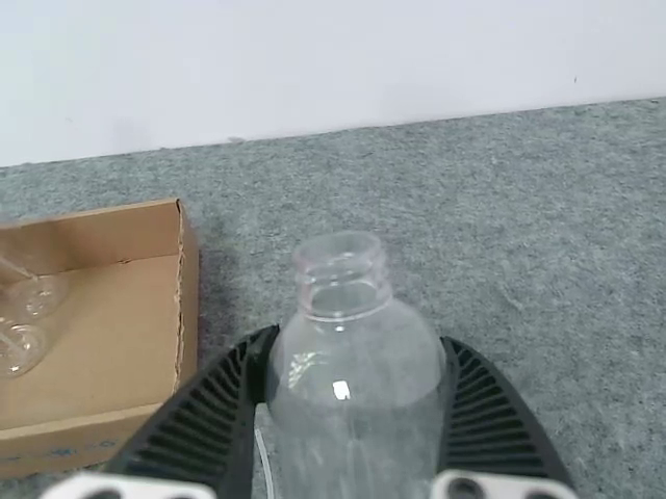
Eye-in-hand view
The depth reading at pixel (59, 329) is 32.6 centimetres.
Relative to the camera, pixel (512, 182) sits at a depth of 41.9 centimetres.
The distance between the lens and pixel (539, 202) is 40.2 centimetres.
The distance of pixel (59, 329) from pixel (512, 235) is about 34.2 centimetres.
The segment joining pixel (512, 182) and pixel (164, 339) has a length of 31.4 centimetres.
